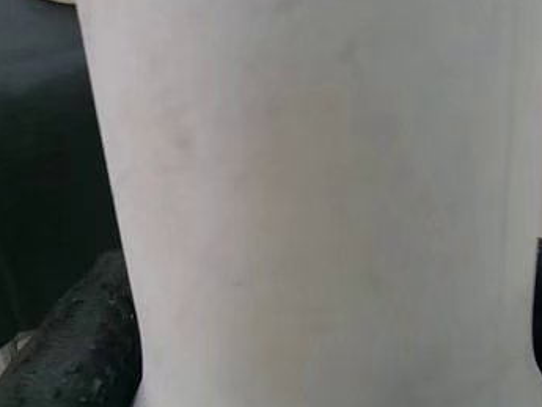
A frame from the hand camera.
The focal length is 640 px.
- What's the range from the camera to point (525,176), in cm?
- 6.0 cm, roughly.
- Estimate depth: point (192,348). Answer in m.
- I'd estimate 0.058 m.
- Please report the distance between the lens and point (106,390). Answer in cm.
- 6.6 cm from the camera.
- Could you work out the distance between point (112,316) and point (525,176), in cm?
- About 4.6 cm apart.
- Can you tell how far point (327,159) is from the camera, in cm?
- 5.4 cm, roughly.
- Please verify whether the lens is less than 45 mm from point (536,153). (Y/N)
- N
